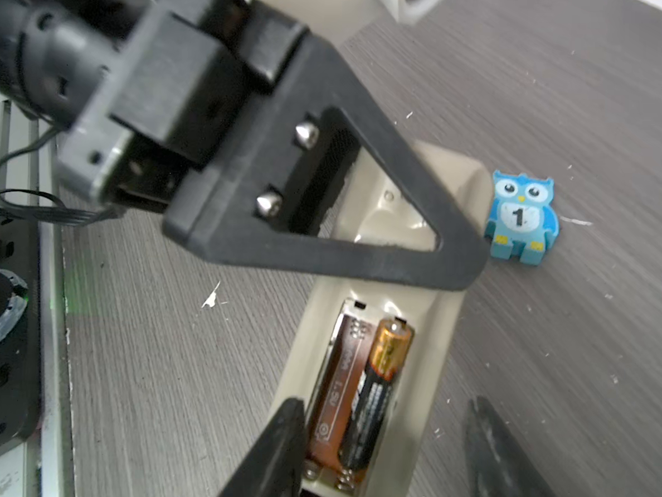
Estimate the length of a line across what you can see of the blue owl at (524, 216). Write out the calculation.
Actual span ≈ 6.5 cm
Edge pixels: (519, 258), (529, 177)
Span in the image = √((529 - 519)² + (258 - 177)²) = 82 px
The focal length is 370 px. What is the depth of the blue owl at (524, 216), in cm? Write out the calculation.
Depth = focal length × actual span / span in the image = 370 × 6.5 / 82 = 29.3 cm
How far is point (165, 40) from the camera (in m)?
0.088
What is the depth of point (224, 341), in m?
0.266
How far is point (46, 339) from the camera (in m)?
0.276
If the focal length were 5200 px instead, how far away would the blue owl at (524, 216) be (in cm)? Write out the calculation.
Depth = focal length × actual span / span in the image = 5200 × 6.5 / 82 = 412.2 cm
